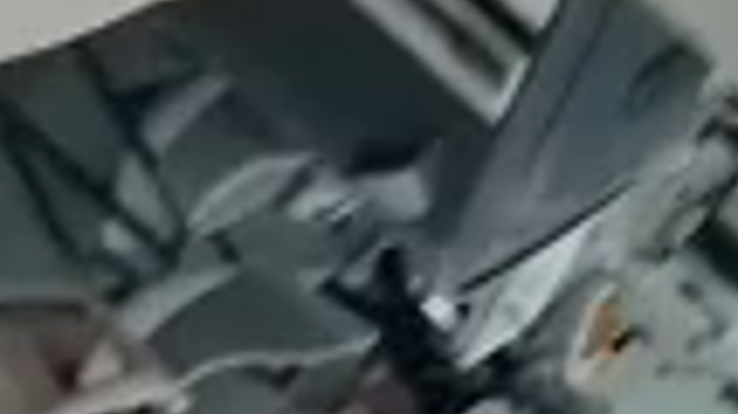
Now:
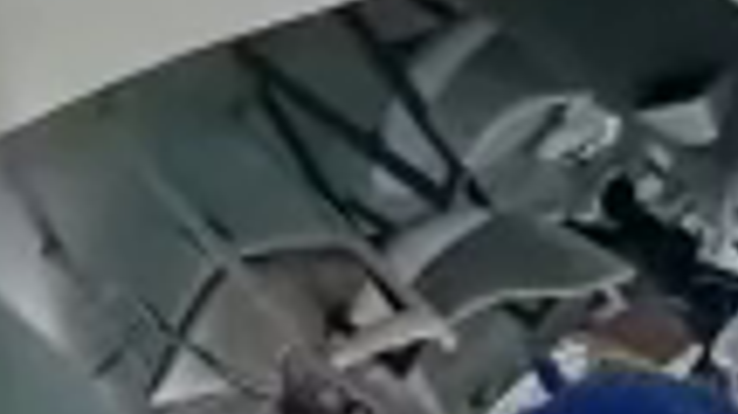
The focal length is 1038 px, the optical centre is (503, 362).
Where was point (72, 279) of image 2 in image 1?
out of view
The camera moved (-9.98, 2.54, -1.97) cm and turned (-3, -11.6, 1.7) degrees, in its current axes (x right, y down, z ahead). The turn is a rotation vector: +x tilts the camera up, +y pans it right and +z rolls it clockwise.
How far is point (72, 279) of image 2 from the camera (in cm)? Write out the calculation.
Match in image 1: out of view, so can't triangulate
Estimated depth ≈ 198.6 cm
